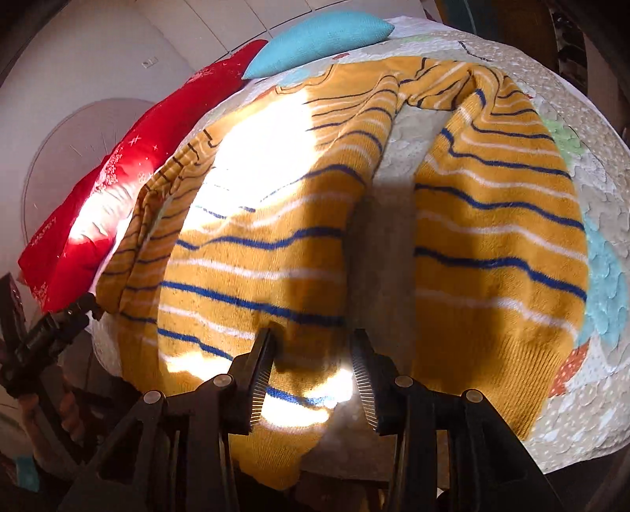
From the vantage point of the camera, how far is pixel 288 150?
0.229 m

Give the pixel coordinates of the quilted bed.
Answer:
(591, 130)

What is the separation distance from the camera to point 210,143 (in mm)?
379

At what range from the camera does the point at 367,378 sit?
8.1 cm

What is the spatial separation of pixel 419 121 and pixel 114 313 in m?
0.444

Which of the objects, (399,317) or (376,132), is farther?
(376,132)

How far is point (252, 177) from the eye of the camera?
0.748 feet

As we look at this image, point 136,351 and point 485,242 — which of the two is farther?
point 136,351

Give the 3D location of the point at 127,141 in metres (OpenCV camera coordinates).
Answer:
(-0.541, -0.383, 0.483)

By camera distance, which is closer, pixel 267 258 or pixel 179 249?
pixel 267 258

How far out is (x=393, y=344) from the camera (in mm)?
115

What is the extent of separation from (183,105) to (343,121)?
707mm

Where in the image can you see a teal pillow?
(319,39)

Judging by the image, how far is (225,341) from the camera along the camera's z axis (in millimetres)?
135

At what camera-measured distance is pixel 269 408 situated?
0.109 meters

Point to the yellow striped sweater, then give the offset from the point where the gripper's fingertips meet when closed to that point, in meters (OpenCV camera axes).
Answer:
(256, 252), offset (-0.035, -0.048, 0.020)

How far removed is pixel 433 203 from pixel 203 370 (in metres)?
0.183

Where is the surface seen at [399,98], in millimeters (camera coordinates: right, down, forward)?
(91, -177, 189)

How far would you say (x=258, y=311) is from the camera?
12.9 cm

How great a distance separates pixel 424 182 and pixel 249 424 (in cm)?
16.5
